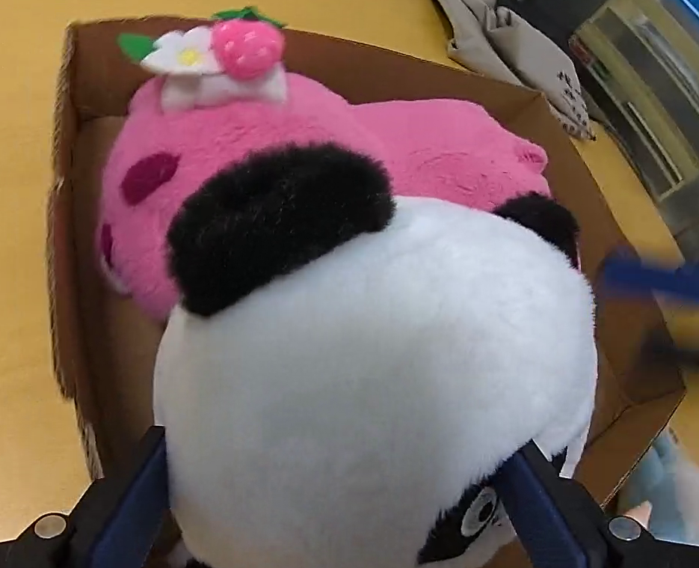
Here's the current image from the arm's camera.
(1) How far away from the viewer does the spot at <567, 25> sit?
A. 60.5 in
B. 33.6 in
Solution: B
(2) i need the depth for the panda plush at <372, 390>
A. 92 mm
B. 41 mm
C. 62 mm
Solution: A
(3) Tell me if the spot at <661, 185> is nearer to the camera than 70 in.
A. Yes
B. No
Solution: A
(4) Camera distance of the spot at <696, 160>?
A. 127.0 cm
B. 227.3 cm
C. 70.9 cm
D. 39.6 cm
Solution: C
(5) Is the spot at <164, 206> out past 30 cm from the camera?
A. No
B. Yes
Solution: A
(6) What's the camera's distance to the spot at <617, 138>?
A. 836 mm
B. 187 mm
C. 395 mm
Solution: A
